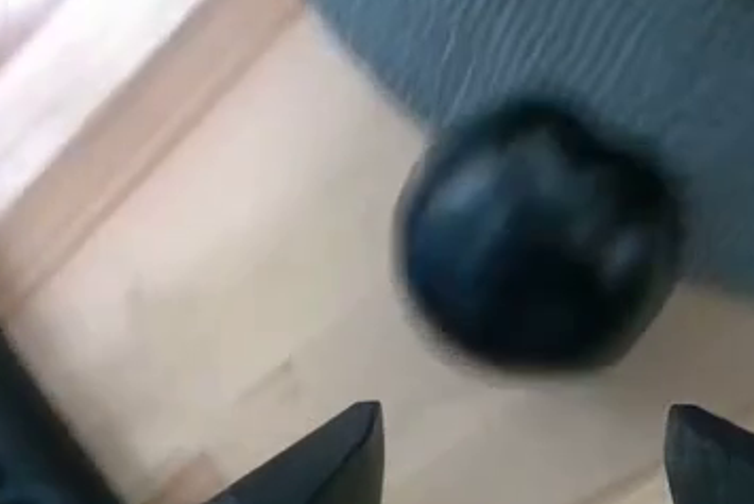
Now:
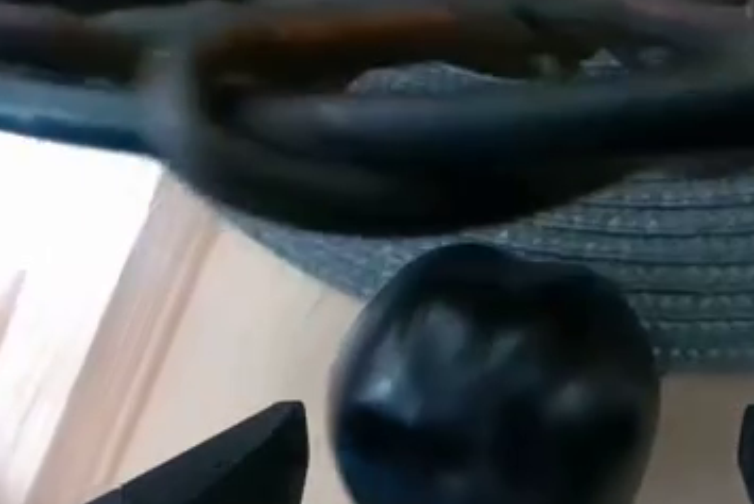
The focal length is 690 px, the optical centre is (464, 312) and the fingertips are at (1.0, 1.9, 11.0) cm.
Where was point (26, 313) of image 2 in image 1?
[58, 28]
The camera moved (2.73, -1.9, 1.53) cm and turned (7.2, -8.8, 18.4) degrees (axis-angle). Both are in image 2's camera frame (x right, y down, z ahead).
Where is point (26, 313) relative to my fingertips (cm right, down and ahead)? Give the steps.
Match in image 1: (58, 28)
Lens distortion: small
With the camera's turn undone = (58, 28) rotated by (-7.2, 8.8, -18.4) degrees = (151, 251)
Parallax in x = 151 − 26 = 125 px
Pixels from centre = 151 − 464 = -313 px
Depth = (focal length × move right − pixels from centre × move ahead) ÷ parallax = (690 × 2.73 − (-313) × 1.53) ÷ 125 = (1883.7 − (-478.89)) ÷ 125 = 2362.59 ÷ 125 = 18.9 cm
Right of the camera = (x − centre x) × depth ÷ focal length = (26 − 464) × 18.9 ÷ 690 = -12.0 cm
Down from the camera = (y − centre y) × depth ÷ focal length = (313 − 312) × 18.9 ÷ 690 = 0.0 cm
Offset = (right, down, depth) − fingertips = (-12.0, 0.0, 18.9) − (1.0, 1.9, 11.0) = (-13.0, -1.9, 7.9) cm
If I closed now, would that point be between the fingertips? no
